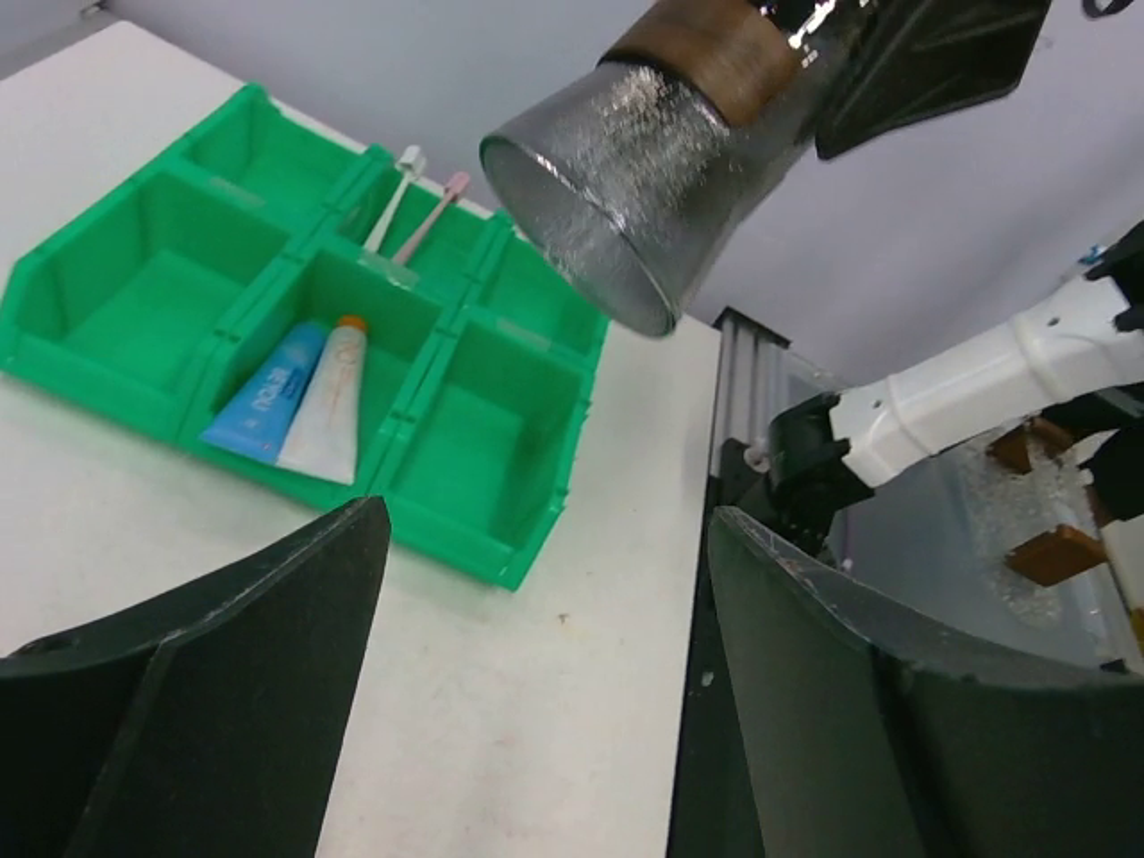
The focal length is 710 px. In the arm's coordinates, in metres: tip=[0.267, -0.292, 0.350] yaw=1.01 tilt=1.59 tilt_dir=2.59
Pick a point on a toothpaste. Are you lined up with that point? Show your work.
Toothpaste: at (252, 428)
Spot straight below the gripper: (314, 825)
Offset right in the picture ≈ -0.098 m
Offset up in the picture ≈ 0.203 m
Picture right, in the arm's axes = (cos(yaw), sin(yaw)) = (cos(1.01), sin(1.01)) = (0.532, 0.847)
Picture up, in the arm's axes = (-sin(yaw), cos(yaw)) = (-0.847, 0.532)
Move = offset right × picture right + offset up × picture up = -0.098 × (0.532, 0.847) + 0.203 × (-0.847, 0.532) = (-0.224, 0.025) m
New position = tip + move = (0.267, -0.292) + (-0.224, 0.025) = (0.043, -0.267) m
Distance to move = √((-0.224)² + 0.025²) = 0.225 m
Lined up (within 0.02 m)? 0.225 ≥ 0.02, so no
